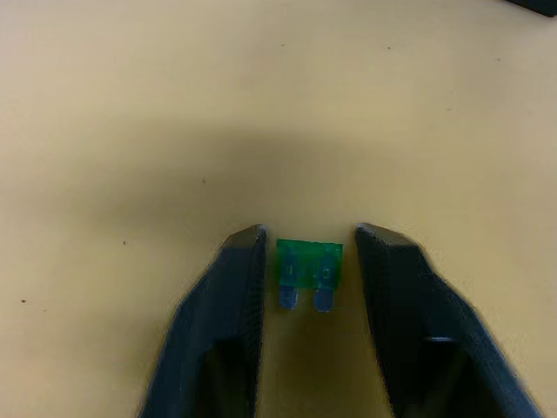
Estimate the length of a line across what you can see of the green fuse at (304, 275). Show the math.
Actual span ≈ 1.6 cm
Edges: (277, 273), (339, 278)
Apparent span = √((339 − 277)² + (278 − 273)²) = 62 px
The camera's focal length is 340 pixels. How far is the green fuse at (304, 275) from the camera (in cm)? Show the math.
Depth = focal length × actual span ÷ apparent span = 340 × 1.6 ÷ 62 = 8.8 cm
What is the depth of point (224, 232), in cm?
10.0
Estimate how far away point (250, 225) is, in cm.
10.1
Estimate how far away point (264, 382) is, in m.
0.079
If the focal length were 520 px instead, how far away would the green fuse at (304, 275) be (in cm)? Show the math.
Depth = focal length × actual span ÷ apparent span = 520 × 1.6 ÷ 62 = 13.4 cm
